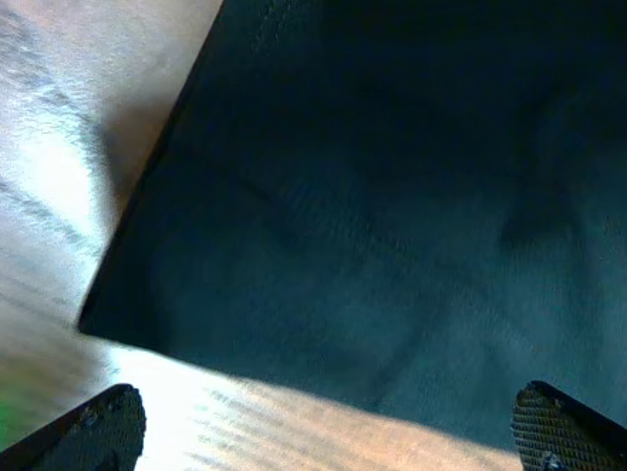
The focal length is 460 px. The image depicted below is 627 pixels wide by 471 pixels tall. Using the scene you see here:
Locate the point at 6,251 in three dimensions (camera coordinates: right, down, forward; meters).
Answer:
(-0.070, 0.004, 0.107)

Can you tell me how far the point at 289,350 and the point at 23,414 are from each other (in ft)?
0.244

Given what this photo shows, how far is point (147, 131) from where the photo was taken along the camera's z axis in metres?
0.101

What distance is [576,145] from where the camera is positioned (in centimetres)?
11.5

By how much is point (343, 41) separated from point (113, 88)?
0.049 metres

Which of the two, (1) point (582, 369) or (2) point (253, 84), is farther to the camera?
(1) point (582, 369)

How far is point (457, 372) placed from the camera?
0.137 meters

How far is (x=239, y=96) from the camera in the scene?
9.9cm

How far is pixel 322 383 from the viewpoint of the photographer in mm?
133

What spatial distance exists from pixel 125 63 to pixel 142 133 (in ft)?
0.046

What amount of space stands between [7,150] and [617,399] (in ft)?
0.626

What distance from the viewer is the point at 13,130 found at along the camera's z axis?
97 millimetres

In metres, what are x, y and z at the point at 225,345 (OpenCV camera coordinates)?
(-0.023, 0.029, 0.124)

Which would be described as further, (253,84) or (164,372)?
(164,372)

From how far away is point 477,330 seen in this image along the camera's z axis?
13.3 cm

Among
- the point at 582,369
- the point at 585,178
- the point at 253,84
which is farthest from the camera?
the point at 582,369

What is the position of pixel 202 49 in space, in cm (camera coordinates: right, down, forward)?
(-2.2, -3.8, 9.5)

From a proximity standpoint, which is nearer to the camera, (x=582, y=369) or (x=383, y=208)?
(x=383, y=208)

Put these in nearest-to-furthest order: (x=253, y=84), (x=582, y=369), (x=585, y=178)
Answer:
(x=253, y=84), (x=585, y=178), (x=582, y=369)

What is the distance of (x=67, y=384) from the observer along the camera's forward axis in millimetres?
125

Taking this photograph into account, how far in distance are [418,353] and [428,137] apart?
2.45 inches

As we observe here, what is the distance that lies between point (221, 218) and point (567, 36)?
91 millimetres

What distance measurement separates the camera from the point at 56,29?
0.091 m
